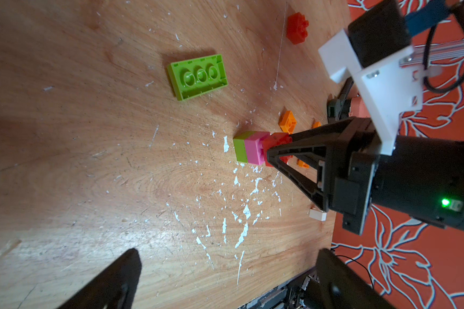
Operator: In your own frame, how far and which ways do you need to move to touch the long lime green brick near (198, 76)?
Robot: 2.9 centimeters left, 7.2 centimeters up, 13.8 centimeters forward
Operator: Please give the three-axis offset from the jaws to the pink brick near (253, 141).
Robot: 3.2 centimeters right, 0.4 centimeters up, 13.9 centimeters forward
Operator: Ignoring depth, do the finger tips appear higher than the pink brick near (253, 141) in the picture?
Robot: no
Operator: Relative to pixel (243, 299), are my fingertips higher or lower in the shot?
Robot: higher
